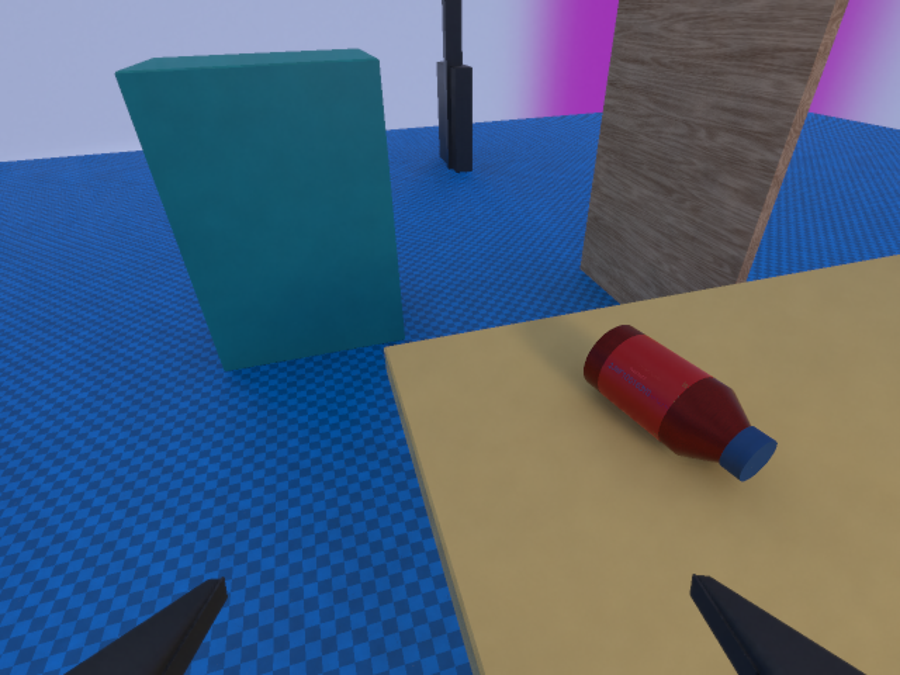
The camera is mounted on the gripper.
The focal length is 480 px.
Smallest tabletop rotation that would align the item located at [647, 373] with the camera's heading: 28°
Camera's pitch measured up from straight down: 55°
